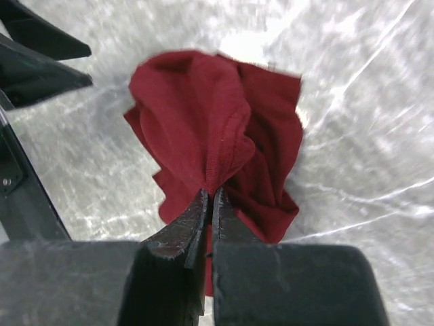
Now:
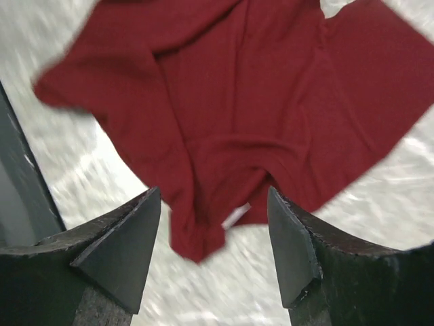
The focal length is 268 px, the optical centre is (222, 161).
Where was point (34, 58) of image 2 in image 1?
[72, 187]
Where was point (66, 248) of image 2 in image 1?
on the gripper
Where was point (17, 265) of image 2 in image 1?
on the gripper
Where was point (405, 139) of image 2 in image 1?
out of view
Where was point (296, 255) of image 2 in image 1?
on the gripper
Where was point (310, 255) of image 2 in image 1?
on the gripper
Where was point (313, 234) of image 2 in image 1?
on the gripper
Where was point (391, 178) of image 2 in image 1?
out of view
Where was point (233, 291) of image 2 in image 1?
out of view
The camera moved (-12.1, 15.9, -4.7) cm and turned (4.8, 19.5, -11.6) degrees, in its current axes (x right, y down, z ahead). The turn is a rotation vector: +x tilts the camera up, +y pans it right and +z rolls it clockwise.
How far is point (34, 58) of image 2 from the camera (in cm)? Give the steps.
Same point in image 1: (72, 187)
Lens distortion: small
With the camera's turn undone = (72, 187) rotated by (-4.8, -19.5, 11.6) degrees = (-91, 170)
Parallax in x = -91 - 34 = -125 px
Pixels from centre = -91 - 222 = -313 px
Depth = (focal length * move right - pixels from centre * move ahead) / parallax = (268 * (-12.1) - (-313) * (-4.7)) / (-125) = (-3242.8 - 1471.1) / (-125) = -4713.9 / (-125) = 37.7 cm
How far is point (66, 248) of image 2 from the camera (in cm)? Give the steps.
Same point in image 1: it moves with the camera, so can't triangulate
Depth: about 6.7 cm
